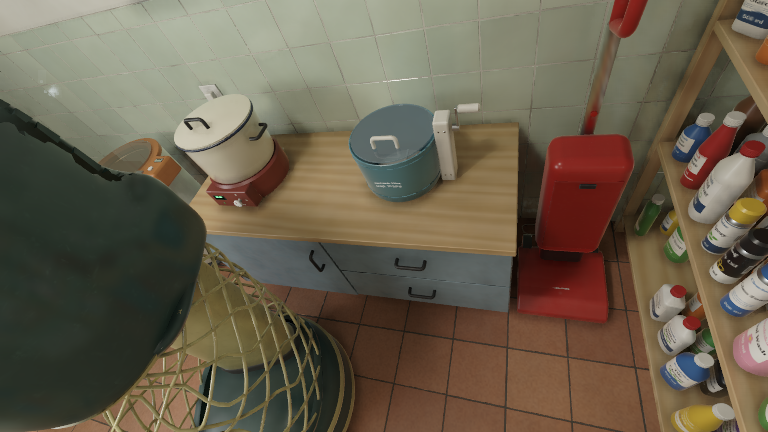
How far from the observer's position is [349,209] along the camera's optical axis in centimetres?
111.9

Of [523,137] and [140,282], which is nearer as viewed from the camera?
[140,282]

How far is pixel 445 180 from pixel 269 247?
67.8cm

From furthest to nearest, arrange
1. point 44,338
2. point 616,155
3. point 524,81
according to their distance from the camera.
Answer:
point 524,81
point 616,155
point 44,338

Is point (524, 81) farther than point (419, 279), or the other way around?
point (419, 279)

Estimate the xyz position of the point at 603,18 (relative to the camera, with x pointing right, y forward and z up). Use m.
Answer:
(0.551, 0.860, 0.496)

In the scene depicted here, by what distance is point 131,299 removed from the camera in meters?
0.598

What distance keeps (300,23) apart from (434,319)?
1.171m

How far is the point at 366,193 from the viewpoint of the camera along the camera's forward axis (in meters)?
1.142

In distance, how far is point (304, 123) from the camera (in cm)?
140.2

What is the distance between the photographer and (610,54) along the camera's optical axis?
0.758m

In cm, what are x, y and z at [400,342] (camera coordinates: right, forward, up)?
(6.7, 138.2, -51.1)

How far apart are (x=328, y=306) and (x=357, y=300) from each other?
139 mm

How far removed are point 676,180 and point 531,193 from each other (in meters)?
0.518

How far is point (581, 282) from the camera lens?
126.6cm

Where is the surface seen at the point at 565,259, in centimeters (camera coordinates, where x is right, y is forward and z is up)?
(69.3, 130.8, -16.6)

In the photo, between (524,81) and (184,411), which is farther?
(184,411)

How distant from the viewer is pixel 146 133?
1712 mm

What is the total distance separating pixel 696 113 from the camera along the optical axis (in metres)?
1.001

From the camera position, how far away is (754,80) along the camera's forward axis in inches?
25.30

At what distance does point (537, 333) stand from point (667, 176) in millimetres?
669

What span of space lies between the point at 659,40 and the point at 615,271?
83.3 cm

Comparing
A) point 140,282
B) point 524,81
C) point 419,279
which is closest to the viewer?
point 140,282
